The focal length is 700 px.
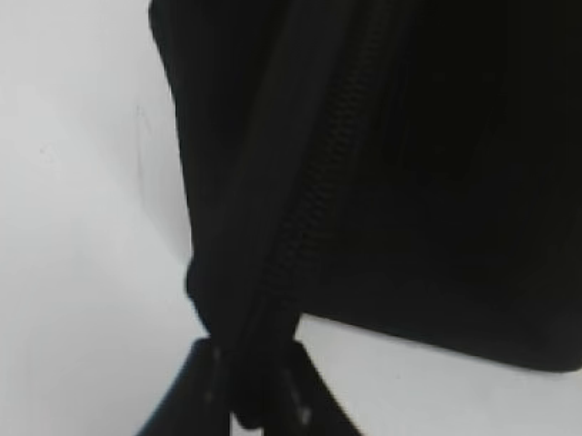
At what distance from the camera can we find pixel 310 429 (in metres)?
0.088

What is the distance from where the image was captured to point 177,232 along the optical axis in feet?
0.924

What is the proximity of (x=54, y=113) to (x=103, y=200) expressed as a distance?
5.3 centimetres

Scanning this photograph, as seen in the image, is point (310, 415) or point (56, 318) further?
point (56, 318)

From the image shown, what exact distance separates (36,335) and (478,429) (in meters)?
0.165

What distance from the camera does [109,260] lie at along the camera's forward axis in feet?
0.910

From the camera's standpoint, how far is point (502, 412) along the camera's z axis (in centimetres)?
23.6

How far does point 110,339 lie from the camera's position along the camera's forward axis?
0.863 ft

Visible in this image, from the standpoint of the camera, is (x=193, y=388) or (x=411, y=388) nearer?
(x=193, y=388)

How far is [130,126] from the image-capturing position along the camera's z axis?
1.006 ft

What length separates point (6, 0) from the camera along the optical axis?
1.120 ft

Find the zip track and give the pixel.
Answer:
[327, 174]

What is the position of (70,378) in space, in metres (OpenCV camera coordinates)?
(-0.083, 0.060, 0.259)

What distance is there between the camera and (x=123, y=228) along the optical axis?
283 millimetres

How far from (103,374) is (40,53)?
6.31 inches

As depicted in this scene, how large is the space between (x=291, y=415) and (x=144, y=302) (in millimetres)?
185

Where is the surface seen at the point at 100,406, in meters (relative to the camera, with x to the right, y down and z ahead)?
(-0.070, 0.069, 0.253)
